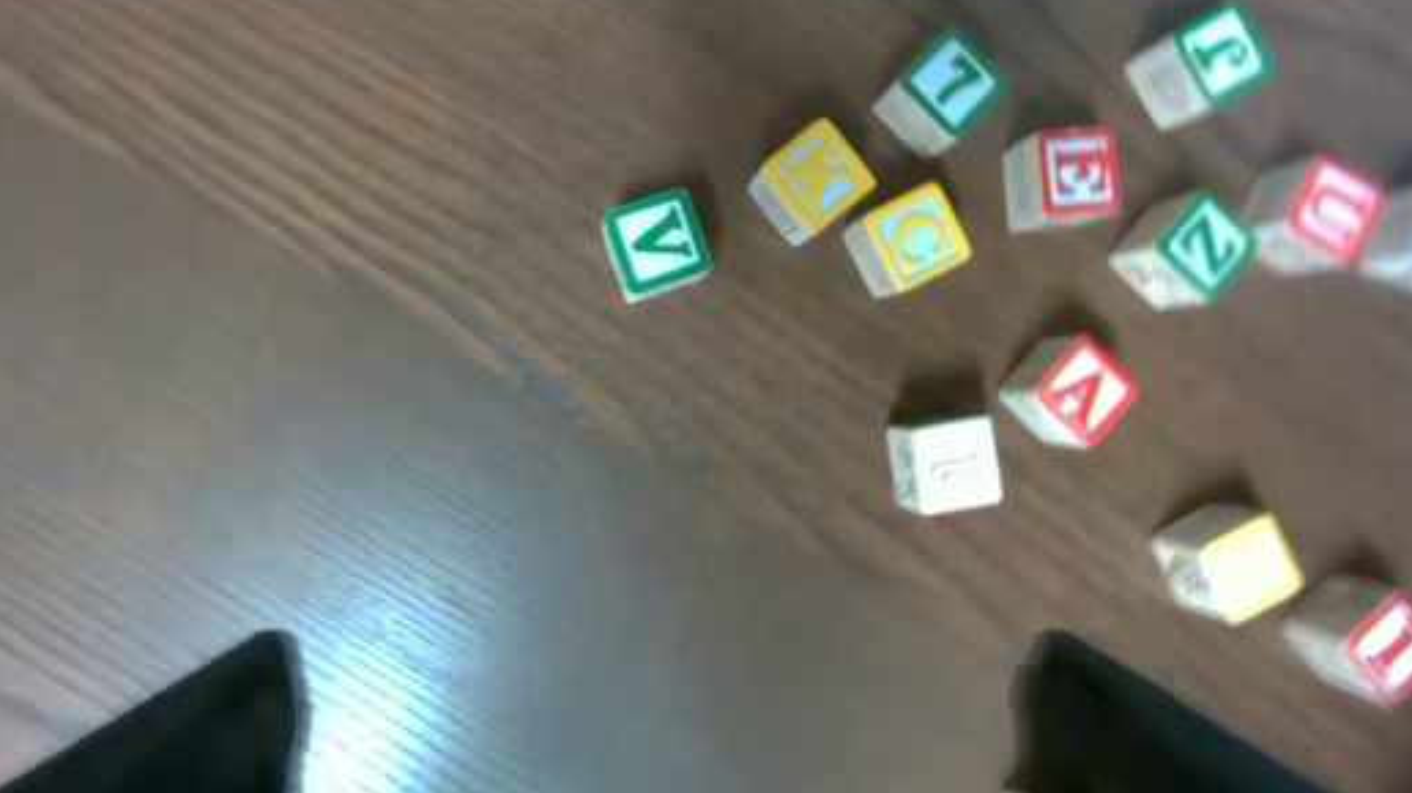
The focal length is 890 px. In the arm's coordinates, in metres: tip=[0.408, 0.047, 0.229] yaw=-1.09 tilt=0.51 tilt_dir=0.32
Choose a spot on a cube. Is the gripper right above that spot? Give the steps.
Cube: at (1065, 389)
Where the gripper would land: (594, 488)
Gap right in the image: about 0.164 m
Gap up in the image: about 0.038 m
Image right, in the arm's axes = (cos(yaw), sin(yaw)) = (cos(-1.09), sin(-1.09)) = (0.462, -0.887)
Image up, in the arm's axes = (-sin(yaw), cos(yaw)) = (0.887, 0.462)
Move = gap right * image right + gap up * image up = 0.164 * (0.462, -0.887) + 0.038 * (0.887, 0.462) = (0.109, -0.128) m
Goal = tip + move = (0.408, 0.047) + (0.109, -0.128) = (0.517, -0.081) m
Distance to move = sqrt(0.109^2 + (-0.128)^2) = 0.168 m
Lined up (within 0.02 m)? 0.168 >= 0.02, so no
